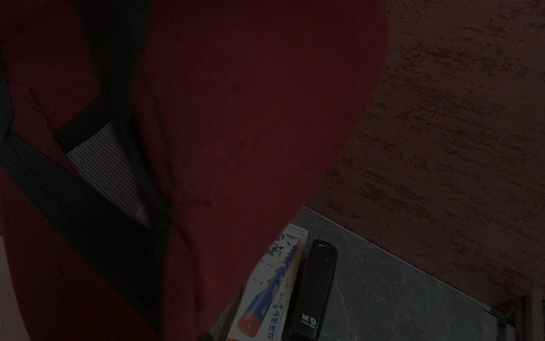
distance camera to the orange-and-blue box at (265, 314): 37.5 cm
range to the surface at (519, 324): 49.6 cm
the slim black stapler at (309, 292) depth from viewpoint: 38.0 cm
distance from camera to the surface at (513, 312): 51.4 cm
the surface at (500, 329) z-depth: 47.6 cm
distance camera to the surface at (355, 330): 41.1 cm
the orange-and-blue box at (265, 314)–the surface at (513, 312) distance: 31.6 cm
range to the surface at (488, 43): 39.5 cm
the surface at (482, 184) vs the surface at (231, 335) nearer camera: the surface at (231, 335)
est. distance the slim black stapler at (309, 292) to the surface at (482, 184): 23.3 cm
